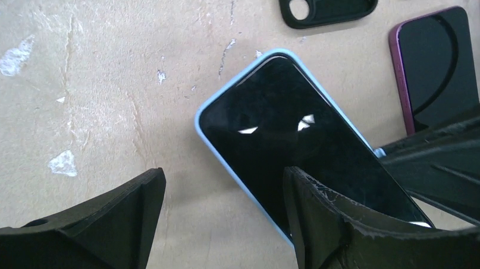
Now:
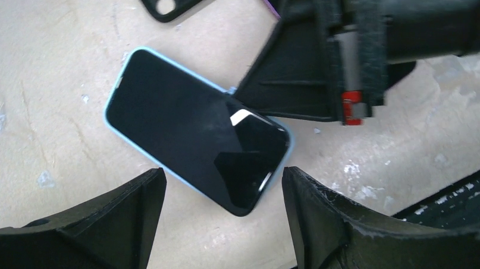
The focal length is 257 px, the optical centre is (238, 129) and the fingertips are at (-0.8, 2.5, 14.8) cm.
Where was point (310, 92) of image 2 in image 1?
[478, 194]
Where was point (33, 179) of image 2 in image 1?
[44, 159]
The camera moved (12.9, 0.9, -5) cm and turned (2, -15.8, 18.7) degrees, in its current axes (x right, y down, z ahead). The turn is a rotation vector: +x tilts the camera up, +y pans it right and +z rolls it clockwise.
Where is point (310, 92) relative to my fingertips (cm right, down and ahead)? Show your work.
In image 1: (478, 194)
Lens distortion: small
Corrected for the turn = (478, 194) rotated by (-2, 15.8, -18.7) degrees = (681, 103)
Shift in x = 681 - 310 = 371 px
Pixels from centre = 681 - 238 = 443 px
Depth = (focal length * move right - pixels from centre * move ahead) / shift = (257 * 12.9 - 443 * (-5)) / 371 = (3315.3 - (-2215)) / 371 = 5530.3 / 371 = 14.9 cm
Right of the camera = (x - centre x) * depth / focal length = (310 - 238) * 14.9 / 257 = 4.2 cm
Down from the camera = (y - centre y) * depth / focal length = (92 - 129) * 14.9 / 257 = -2.1 cm
From the fingertips = (right, down, depth) - fingertips = (4.2, -2.1, 14.9) - (-0.8, 2.5, 14.8) = (5.0, -4.6, 0.1) cm
Is that point where the fingertips would close? no
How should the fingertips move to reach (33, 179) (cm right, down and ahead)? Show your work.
In image 1: (44, 159)
Lens distortion: small
Corrected for the turn = (44, 159) rotated by (-2, 15.8, -18.7) degrees = (154, 206)
Shift in x = 154 - 33 = 121 px
Pixels from centre = 154 - 238 = -84 px
Depth = (focal length * move right - pixels from centre * move ahead) / shift = (257 * 12.9 - (-84) * (-5)) / 121 = (3315.3 - 420) / 121 = 2895.3 / 121 = 23.9 cm
Right of the camera ≈ -19.3 cm
Down from the camera ≈ 4.8 cm
From the fingertips = (right, down, depth) - fingertips = (-19.3, 4.8, 23.9) - (-0.8, 2.5, 14.8) = (-18.5, 2.3, 9.1) cm
Is that point where the fingertips would close? no
